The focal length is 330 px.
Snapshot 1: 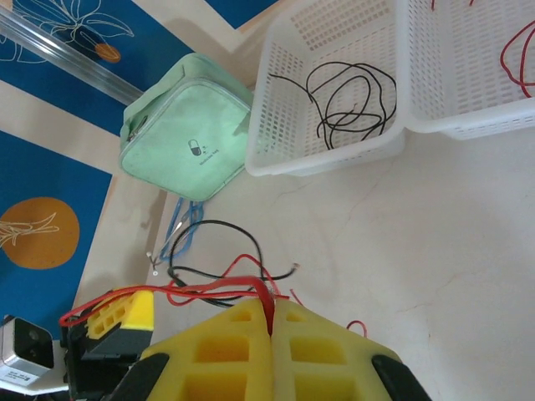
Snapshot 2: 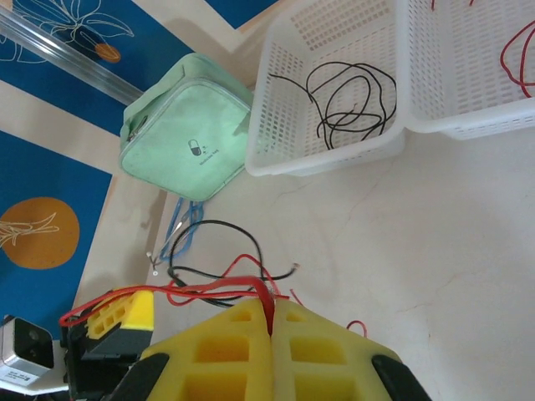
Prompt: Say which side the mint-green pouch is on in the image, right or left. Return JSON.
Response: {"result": "left"}

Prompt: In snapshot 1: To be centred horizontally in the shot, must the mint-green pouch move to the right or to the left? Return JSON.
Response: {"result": "right"}

